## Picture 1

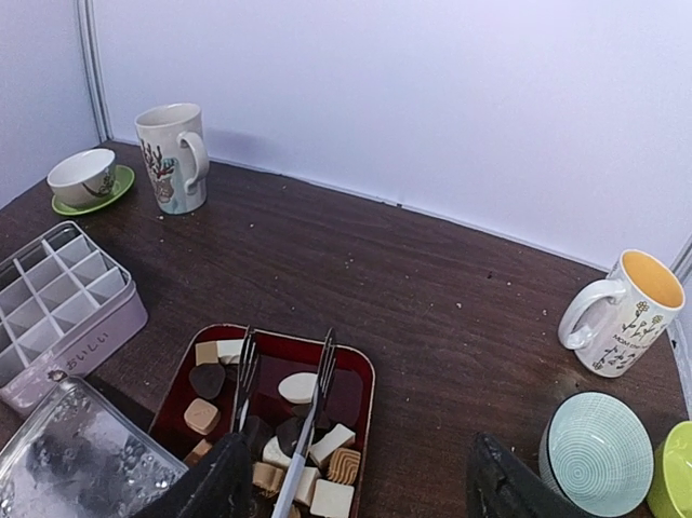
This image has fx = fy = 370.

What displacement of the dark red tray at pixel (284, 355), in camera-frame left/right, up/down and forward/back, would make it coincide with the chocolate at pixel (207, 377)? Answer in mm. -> left by 59, down by 11, back by 44
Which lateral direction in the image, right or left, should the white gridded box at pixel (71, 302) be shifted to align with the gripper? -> right
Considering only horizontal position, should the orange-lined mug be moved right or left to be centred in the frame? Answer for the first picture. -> left
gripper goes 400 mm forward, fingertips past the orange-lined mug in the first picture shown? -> Yes
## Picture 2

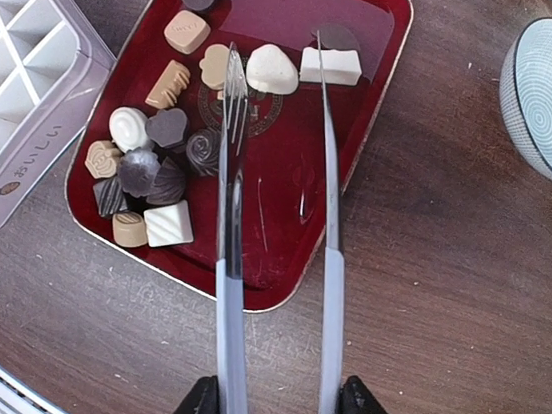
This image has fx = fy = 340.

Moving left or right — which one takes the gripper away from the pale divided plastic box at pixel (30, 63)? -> right
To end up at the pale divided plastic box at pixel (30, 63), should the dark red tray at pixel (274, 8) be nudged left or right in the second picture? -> left
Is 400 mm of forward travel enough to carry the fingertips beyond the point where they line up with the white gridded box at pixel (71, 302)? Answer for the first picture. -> Yes
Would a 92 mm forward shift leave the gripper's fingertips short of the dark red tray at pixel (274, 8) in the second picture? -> Yes
